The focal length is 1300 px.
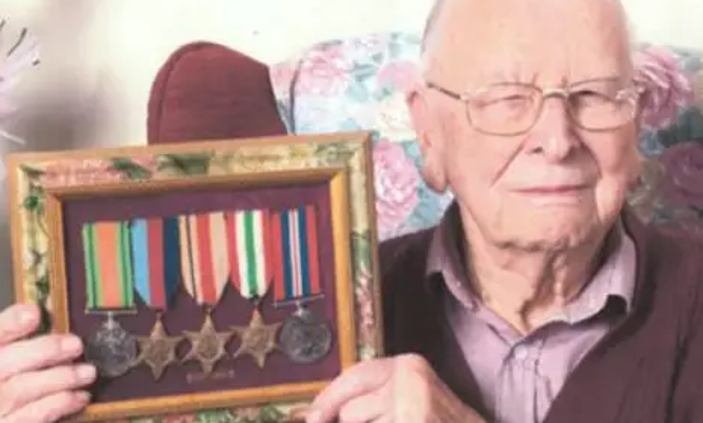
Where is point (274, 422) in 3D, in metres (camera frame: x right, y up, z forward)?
(-0.07, -0.19, 1.16)

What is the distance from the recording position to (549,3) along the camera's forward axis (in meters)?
1.22

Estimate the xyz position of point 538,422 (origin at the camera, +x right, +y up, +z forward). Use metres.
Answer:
(0.19, -0.21, 1.29)

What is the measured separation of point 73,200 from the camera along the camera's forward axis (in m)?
1.13

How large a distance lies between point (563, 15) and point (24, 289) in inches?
21.4

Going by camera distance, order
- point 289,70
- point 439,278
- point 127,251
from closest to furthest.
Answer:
point 127,251
point 439,278
point 289,70

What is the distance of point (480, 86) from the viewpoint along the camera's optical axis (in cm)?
122

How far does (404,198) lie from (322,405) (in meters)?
0.47

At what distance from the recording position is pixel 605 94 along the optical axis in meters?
1.22

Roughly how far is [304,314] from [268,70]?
1.71 feet

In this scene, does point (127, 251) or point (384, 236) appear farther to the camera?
point (384, 236)

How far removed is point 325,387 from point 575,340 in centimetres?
30

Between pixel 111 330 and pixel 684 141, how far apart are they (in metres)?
0.77

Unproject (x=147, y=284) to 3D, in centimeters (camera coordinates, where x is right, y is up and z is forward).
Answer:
(-18, -6, 115)

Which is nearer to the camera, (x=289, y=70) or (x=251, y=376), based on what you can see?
(x=251, y=376)

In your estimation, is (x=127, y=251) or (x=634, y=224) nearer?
(x=127, y=251)

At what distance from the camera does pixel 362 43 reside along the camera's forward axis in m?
1.64

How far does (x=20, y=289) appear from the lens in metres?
1.13

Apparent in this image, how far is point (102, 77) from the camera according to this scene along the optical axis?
179cm

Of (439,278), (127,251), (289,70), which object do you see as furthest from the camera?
(289,70)

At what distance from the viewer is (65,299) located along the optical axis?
3.72 ft

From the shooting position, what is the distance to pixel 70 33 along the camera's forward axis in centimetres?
175

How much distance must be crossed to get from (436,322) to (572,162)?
0.24m
